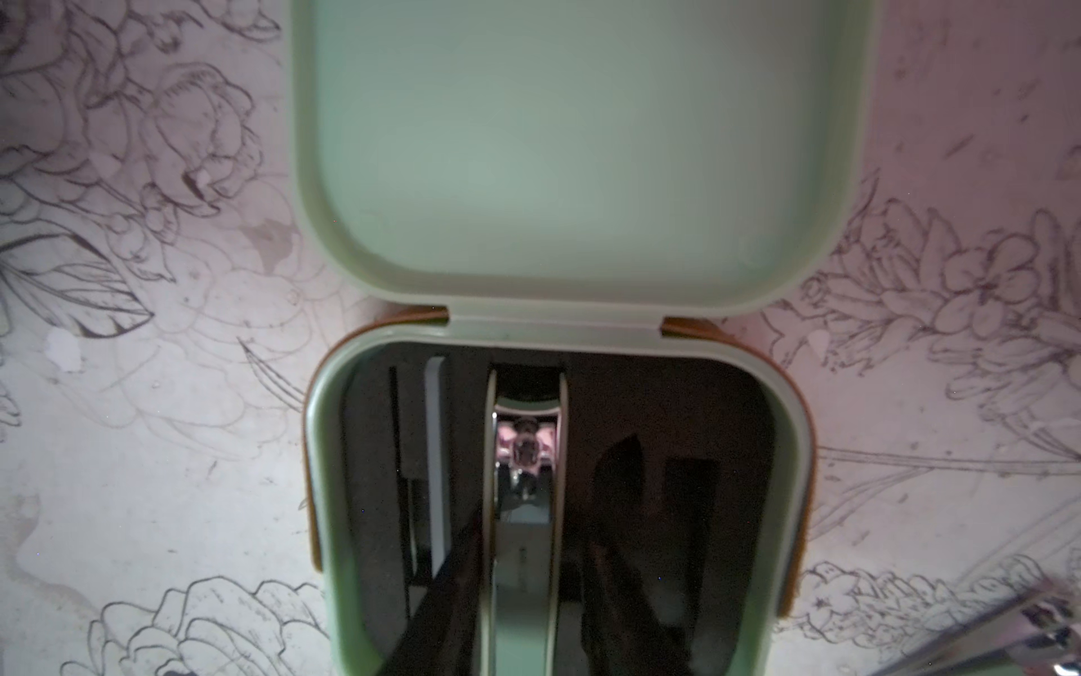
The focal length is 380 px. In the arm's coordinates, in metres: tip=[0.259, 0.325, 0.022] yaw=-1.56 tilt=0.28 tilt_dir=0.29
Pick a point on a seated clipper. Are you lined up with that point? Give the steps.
Seated clipper: pixel (527, 468)
Going straight down, the gripper lands at: (534, 546)
Offset right in the picture ≈ -0.001 m
Offset up in the picture ≈ 0.025 m
Picture right, in the arm's axes = (cos(yaw), sin(yaw)) = (cos(-1.56), sin(-1.56)) = (0.011, -1.000)
Picture up, in the arm's axes = (-sin(yaw), cos(yaw)) = (1.000, 0.011)
Move = offset right · picture right + offset up · picture up = -0.001 · (0.011, -1.000) + 0.025 · (1.000, 0.011) = (0.025, 0.001) m
New position = tip + move = (0.259, 0.325) + (0.025, 0.001) = (0.284, 0.326) m
Length of the move = √(0.025² + 0.001²) = 0.025 m
Lined up (within 0.02 m)? 0.025 ≥ 0.02, so no
